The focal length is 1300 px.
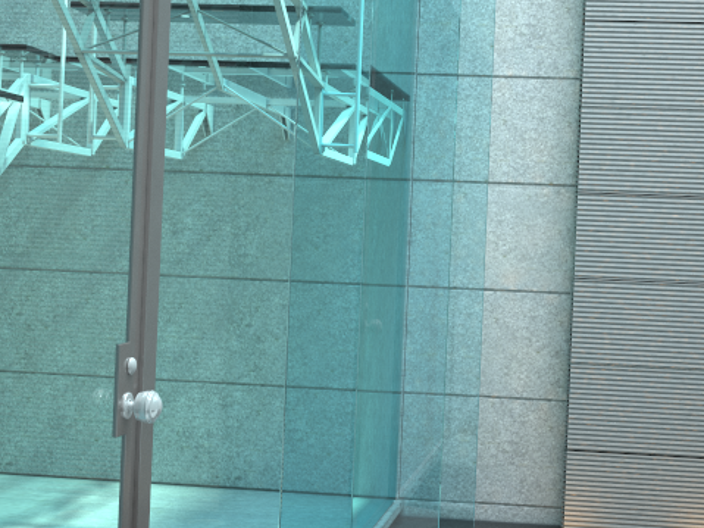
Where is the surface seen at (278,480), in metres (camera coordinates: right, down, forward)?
(-0.17, 0.51, 3.08)

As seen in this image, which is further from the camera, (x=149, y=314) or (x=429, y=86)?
(x=429, y=86)

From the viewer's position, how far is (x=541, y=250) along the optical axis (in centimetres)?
486

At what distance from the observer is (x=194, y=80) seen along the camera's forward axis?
2.33 metres

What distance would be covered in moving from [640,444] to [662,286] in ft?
1.89

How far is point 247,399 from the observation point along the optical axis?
278 cm

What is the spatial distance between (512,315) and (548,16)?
44.6 inches

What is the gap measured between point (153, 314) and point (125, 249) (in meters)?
0.15

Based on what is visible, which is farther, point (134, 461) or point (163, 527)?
point (163, 527)

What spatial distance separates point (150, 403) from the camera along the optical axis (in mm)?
2046

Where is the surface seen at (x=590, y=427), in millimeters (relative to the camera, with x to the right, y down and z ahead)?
(858, 588, 4651)

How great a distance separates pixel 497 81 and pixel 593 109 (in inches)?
16.7

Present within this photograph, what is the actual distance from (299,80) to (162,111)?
3.21 ft

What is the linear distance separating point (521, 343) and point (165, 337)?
9.23ft

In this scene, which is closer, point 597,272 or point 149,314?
point 149,314

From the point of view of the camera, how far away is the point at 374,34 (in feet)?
10.0

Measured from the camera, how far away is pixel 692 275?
4.59 m

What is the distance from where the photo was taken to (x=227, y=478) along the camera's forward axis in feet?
8.70

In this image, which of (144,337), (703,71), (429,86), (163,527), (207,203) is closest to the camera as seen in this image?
(144,337)

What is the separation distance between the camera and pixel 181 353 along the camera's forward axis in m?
2.33

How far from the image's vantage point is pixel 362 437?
3069mm

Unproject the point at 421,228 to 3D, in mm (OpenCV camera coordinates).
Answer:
(162, -83, 3038)

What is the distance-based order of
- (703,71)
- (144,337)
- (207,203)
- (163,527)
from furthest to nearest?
(703,71) → (207,203) → (163,527) → (144,337)
